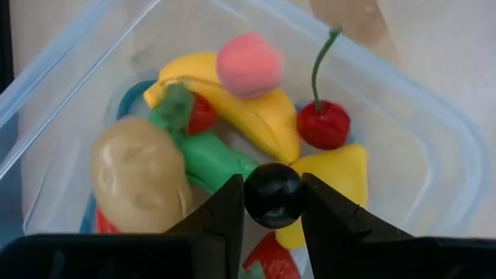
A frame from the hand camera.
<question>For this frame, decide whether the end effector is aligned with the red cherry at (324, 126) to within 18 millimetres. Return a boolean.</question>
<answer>False</answer>
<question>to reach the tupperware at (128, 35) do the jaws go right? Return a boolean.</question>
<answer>False</answer>
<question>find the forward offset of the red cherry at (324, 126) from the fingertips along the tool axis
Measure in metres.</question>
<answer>0.018 metres</answer>
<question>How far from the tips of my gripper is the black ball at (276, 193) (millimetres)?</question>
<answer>20 millimetres</answer>
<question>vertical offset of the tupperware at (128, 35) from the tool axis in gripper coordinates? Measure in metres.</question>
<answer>Up by 0.067 metres</answer>
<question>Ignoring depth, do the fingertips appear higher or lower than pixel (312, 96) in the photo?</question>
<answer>Lower</answer>
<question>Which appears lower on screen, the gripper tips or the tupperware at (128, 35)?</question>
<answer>The gripper tips</answer>
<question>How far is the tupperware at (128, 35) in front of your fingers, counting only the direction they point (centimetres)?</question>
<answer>11.3 centimetres</answer>
